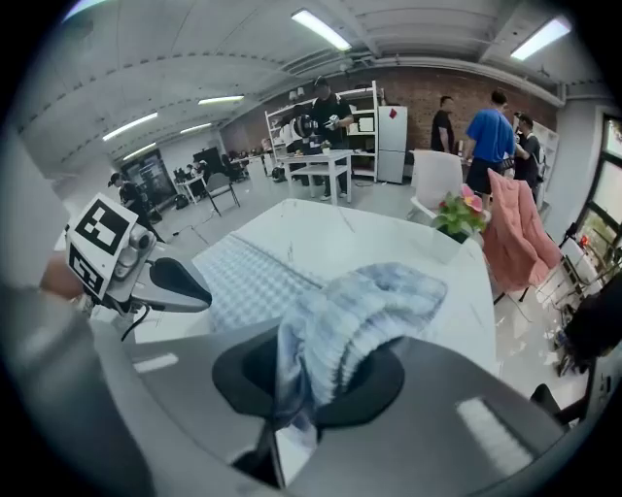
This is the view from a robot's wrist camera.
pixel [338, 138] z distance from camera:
1.68 meters
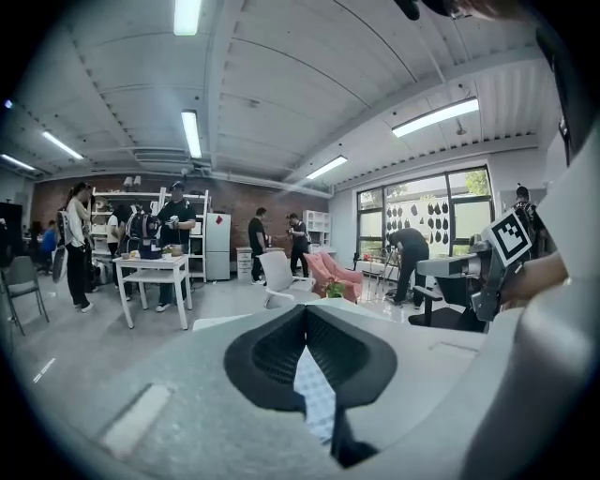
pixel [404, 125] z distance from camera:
1.32 meters
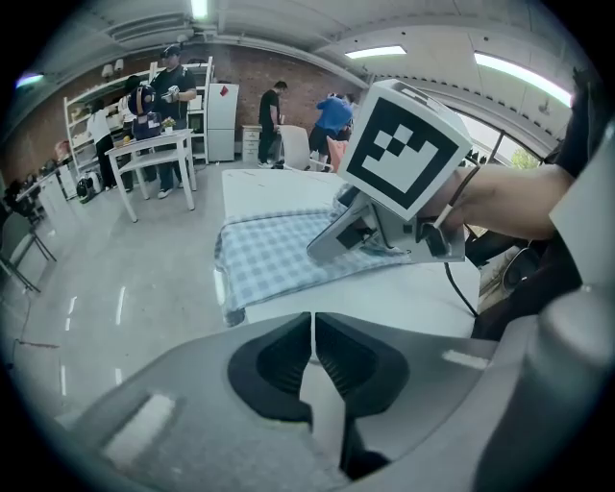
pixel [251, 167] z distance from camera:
2.55 meters
